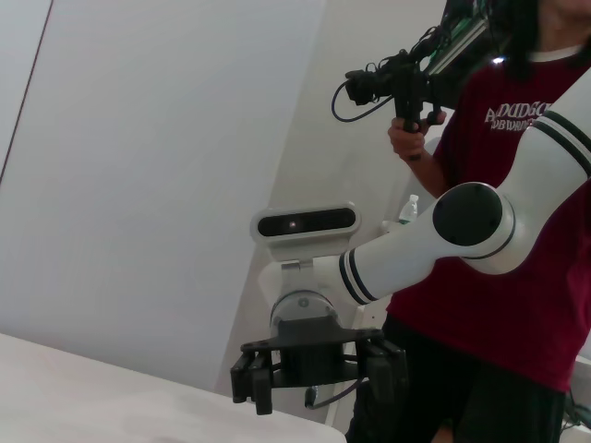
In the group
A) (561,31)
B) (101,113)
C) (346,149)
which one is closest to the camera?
(101,113)

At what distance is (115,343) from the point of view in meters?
0.881

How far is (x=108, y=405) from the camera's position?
2.284 feet

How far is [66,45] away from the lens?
2.726 ft

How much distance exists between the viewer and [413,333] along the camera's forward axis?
1.059 m

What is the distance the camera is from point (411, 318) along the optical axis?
3.488ft

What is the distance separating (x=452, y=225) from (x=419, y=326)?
50.6 centimetres

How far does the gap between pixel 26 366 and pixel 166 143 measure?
369mm

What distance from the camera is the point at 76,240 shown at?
85.9cm

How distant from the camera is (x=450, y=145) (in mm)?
1154

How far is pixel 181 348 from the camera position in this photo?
898 millimetres

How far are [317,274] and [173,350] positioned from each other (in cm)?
37.6

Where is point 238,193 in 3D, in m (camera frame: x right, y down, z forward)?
(-0.081, -0.050, 0.887)

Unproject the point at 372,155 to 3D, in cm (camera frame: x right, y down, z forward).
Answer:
(25.2, -21.1, 171.2)

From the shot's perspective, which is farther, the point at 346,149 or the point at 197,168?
the point at 346,149

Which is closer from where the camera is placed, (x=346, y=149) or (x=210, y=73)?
(x=210, y=73)

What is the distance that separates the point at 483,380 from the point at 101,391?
0.603 m

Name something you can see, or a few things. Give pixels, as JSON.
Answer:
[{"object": "red shirt", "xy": [517, 276]}]
